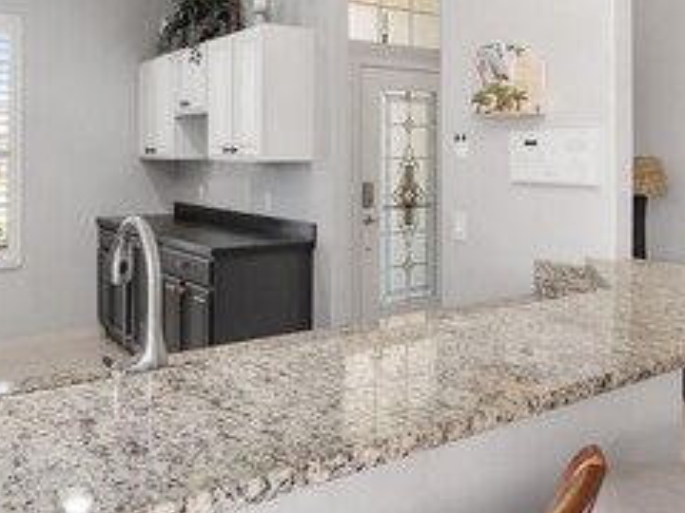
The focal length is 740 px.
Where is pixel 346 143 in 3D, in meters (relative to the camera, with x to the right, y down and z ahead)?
(0.03, -0.69, 4.35)

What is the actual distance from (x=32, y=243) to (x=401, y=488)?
4.90 m

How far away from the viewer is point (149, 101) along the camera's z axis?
5.63 m

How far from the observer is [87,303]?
19.2 feet

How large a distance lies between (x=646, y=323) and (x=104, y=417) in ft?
3.79

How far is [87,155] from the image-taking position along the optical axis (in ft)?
18.8

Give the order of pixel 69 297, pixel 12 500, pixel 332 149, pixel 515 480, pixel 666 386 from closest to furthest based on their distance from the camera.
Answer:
1. pixel 12 500
2. pixel 515 480
3. pixel 666 386
4. pixel 332 149
5. pixel 69 297

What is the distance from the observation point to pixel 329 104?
4.20m

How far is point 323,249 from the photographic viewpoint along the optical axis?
4305mm

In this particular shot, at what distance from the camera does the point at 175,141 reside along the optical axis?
5326 mm

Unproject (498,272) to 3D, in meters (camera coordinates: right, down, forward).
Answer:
(0.63, 0.04, 3.02)

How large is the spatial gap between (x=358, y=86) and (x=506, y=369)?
344 cm

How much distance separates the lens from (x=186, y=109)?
16.4 ft

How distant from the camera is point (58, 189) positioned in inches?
222

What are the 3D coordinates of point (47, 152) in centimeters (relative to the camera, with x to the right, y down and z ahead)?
(-219, -81, 556)

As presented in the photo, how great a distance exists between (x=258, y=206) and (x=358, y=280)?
0.87 m

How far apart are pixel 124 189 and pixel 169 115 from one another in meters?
0.92

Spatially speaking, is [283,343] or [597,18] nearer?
[283,343]

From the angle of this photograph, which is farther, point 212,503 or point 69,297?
point 69,297

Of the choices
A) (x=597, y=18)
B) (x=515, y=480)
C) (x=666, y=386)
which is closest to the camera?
(x=515, y=480)

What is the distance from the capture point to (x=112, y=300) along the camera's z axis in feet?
18.0

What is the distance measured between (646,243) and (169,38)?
3.58 m

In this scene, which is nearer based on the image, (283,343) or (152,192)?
(283,343)
